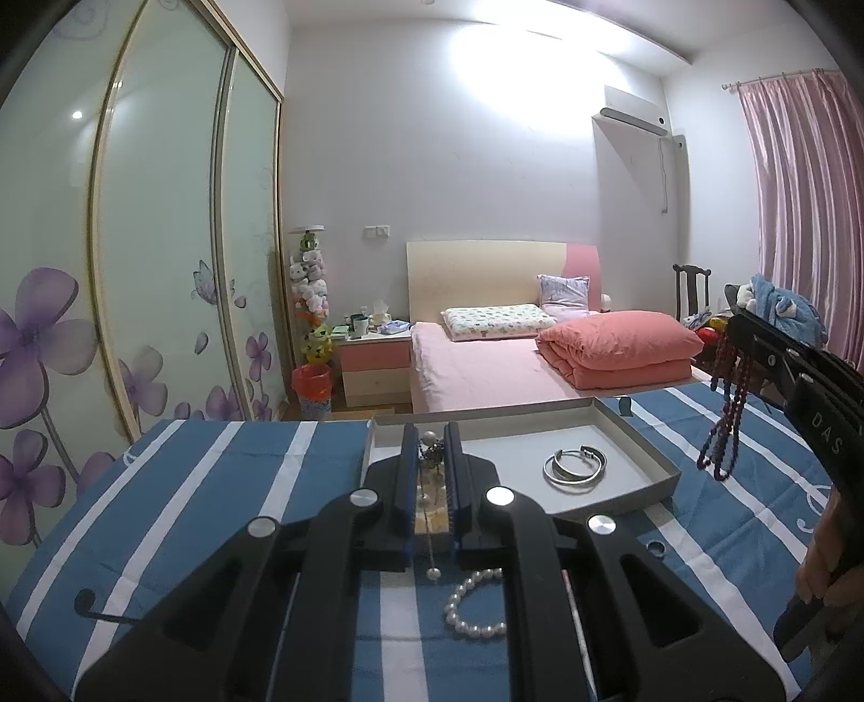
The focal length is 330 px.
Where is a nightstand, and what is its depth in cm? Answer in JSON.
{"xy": [376, 362], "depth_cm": 200.8}
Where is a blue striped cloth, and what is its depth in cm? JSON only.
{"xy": [190, 484], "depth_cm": 30.8}
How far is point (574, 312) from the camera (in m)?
2.084
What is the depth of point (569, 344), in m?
1.314
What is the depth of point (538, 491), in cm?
31.6
